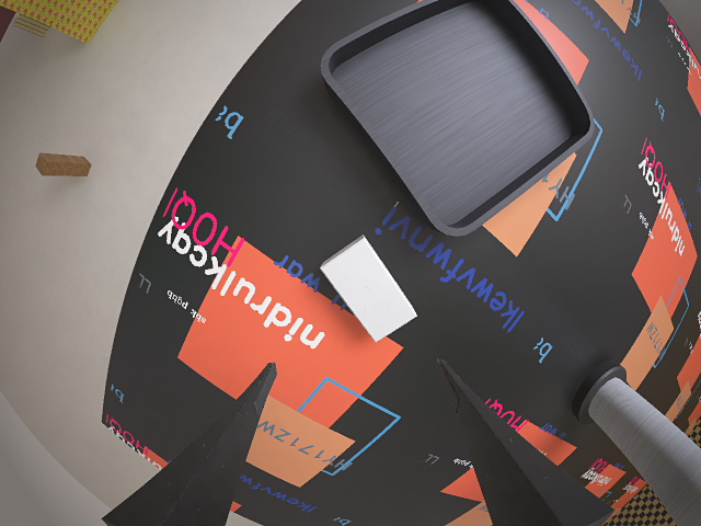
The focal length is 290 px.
how to center the jaws on pixel (349, 494)? left or right, up or down, how much
I need it in centimetres. No need to be exact. Answer in JSON. Positive means right and down.
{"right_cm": 0, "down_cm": 27}
how far do I still have to push forward to be even with the block at (368, 288)
I need it in centimetres. No need to be exact. Answer in JSON.
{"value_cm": 8}
Is pixel (359, 426) or the tray at (459, 105) nearer my end effector? Answer in JSON.
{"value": "pixel (359, 426)"}
What's the approach distance from the fingertips to pixel (559, 36)? I need it in centimetres. No need to be exact. Answer in JSON.
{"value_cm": 10}
Across and up/down, how far is pixel (559, 36) from where the TCP is pointing? I need it in centimetres. No need to be exact. Answer in JSON. Count right and down as positive.
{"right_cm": 21, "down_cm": -27}
How far left or right of the fingertips is the block at (368, 288)? I need it in centimetres. No need to be exact. Answer in JSON. Count right as positive.
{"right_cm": 1}
Where along the depth axis is pixel (349, 494), counting from the camera? I need it in centimetres. No need to be exact. Answer in JSON.
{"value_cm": 29}
